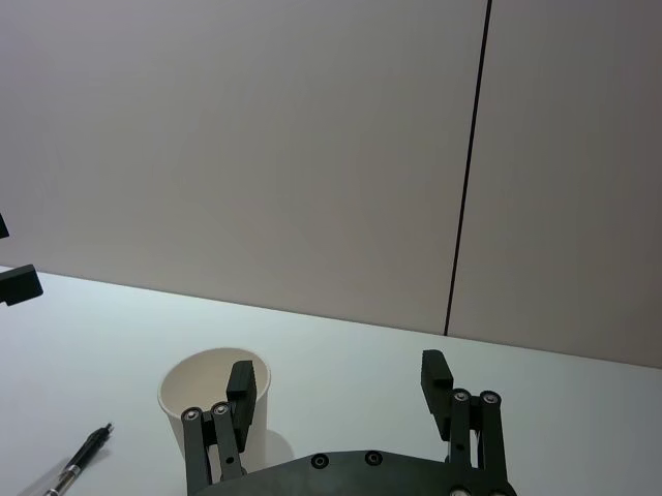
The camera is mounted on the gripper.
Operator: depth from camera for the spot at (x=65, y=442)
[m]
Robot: 0.420
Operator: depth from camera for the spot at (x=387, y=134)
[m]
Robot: 0.486
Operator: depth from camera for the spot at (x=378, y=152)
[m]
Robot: 0.497
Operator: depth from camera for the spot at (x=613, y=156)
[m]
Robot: 0.423
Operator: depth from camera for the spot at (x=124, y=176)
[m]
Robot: 0.623
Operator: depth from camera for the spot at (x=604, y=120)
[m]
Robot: 0.412
